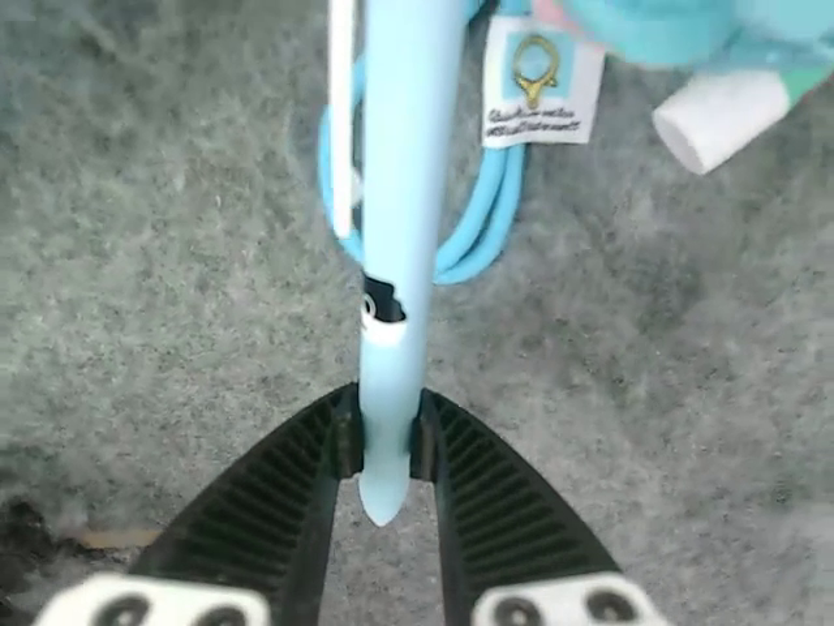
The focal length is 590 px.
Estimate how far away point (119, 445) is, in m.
0.186
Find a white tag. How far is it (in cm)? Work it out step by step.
Pixel: (542, 74)
Edge pixels: (483, 81), (599, 84)
Size in pixels = sqrt((599 - 483)**2 + (84 - 81)**2) = 116 px
Physical size ~ 2.9 cm
Depth = focal length * physical size / size in pixels = 590 * 2.9 / 116 = 14.8 cm
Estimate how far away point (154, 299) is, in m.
0.167
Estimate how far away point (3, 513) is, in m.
0.188
